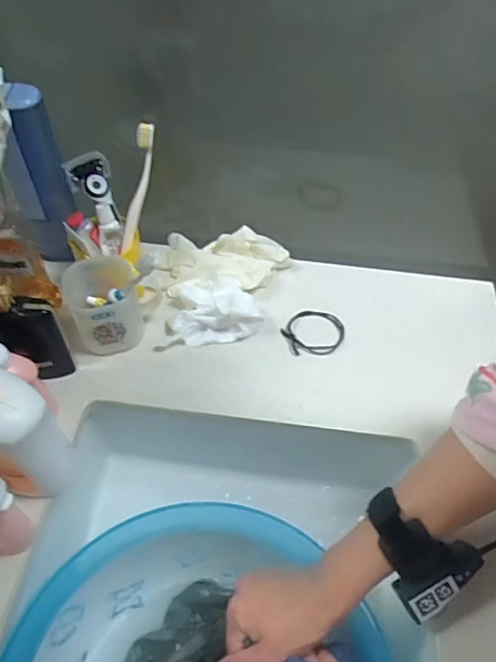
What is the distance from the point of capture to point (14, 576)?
16.52 inches

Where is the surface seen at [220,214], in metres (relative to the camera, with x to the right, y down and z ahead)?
(-0.039, -0.163, 0.702)

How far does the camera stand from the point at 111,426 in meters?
0.605

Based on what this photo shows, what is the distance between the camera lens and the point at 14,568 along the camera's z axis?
423mm

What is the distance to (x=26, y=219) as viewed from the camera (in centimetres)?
58.8

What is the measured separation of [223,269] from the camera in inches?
23.49

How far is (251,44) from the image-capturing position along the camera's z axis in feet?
3.895

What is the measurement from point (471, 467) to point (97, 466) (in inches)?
16.78

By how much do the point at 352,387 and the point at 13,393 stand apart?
1.094 ft

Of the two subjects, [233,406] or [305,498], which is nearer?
[233,406]

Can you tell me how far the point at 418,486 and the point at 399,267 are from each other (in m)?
0.344

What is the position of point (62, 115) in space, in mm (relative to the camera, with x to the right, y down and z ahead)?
(-243, -282, 657)

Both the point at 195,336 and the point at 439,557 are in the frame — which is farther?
the point at 195,336

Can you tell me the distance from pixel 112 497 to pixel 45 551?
9.0 centimetres

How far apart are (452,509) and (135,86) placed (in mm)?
741

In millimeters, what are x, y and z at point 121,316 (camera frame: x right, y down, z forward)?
(-128, -14, 511)

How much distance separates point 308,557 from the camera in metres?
0.469

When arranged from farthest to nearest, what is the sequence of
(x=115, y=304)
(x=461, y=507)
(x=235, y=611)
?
(x=115, y=304) > (x=235, y=611) > (x=461, y=507)

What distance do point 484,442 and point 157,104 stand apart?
735 mm

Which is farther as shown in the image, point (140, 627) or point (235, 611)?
point (140, 627)

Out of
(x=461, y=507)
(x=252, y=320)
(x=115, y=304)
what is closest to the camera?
(x=461, y=507)

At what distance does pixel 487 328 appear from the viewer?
0.593 m

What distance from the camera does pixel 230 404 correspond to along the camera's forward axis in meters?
0.521
